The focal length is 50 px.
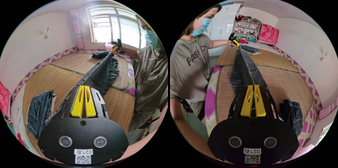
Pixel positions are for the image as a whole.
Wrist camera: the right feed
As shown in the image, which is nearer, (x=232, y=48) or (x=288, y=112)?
(x=288, y=112)

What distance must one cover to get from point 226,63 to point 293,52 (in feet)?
8.058

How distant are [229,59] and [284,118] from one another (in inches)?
41.49

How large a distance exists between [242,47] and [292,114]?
1.477 meters

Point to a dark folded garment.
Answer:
(292, 115)

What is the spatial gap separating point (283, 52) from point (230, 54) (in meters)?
2.411

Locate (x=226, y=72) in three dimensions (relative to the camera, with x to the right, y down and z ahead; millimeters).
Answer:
(-353, -166, 556)

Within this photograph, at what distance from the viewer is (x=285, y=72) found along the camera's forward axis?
94.3 centimetres

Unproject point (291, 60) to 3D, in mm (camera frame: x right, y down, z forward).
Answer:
(1567, -1068, 1588)

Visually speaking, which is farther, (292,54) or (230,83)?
(292,54)

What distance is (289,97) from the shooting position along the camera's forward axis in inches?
22.99

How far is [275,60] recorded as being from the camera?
1.154 metres

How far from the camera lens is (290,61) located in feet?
5.379

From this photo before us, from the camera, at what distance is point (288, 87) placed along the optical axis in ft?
2.262

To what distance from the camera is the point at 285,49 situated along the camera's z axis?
1.697 m

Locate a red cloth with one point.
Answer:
(268, 36)

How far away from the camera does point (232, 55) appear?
2.558 ft

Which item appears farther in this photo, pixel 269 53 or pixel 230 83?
pixel 269 53

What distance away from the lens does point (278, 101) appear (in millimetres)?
508

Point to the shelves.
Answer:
[246, 33]
